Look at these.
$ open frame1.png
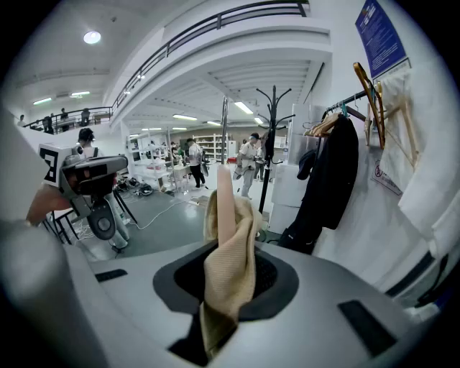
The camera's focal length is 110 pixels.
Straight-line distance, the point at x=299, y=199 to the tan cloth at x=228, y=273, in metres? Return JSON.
{"estimate_m": 1.38}
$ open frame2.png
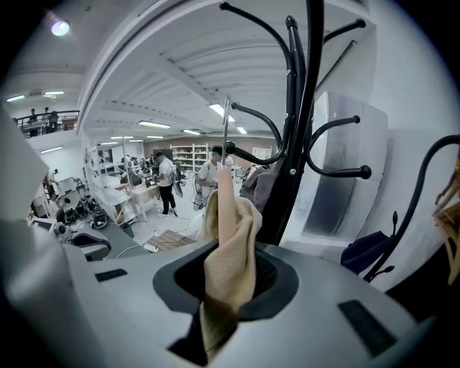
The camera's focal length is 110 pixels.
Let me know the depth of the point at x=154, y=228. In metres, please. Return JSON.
{"estimate_m": 2.05}
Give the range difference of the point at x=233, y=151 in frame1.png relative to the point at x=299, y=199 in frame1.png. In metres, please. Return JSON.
{"estimate_m": 4.65}
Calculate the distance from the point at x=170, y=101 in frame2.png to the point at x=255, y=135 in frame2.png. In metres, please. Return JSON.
{"estimate_m": 3.74}
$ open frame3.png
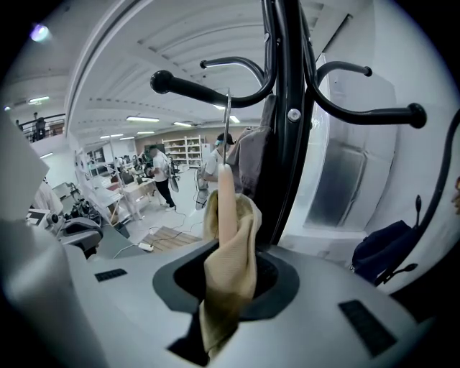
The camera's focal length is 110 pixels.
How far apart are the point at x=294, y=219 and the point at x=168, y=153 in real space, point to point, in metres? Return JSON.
{"estimate_m": 5.85}
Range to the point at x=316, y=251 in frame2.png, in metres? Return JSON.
{"estimate_m": 0.40}
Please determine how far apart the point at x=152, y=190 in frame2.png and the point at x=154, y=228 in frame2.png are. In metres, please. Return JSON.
{"estimate_m": 0.97}
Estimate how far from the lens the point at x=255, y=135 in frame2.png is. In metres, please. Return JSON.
{"estimate_m": 4.72}
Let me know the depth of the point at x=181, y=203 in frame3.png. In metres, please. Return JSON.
{"estimate_m": 2.94}
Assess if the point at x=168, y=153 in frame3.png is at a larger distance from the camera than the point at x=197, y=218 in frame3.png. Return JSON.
{"estimate": true}
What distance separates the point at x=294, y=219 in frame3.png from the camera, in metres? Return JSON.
{"estimate_m": 0.44}
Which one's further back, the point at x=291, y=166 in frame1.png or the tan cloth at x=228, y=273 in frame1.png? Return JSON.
{"estimate": "point at x=291, y=166 in frame1.png"}
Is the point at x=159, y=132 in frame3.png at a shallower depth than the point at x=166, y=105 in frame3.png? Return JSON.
{"estimate": false}
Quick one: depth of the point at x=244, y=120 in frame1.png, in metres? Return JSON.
{"estimate_m": 5.38}
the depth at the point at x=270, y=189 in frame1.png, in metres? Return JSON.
{"estimate_m": 3.37}
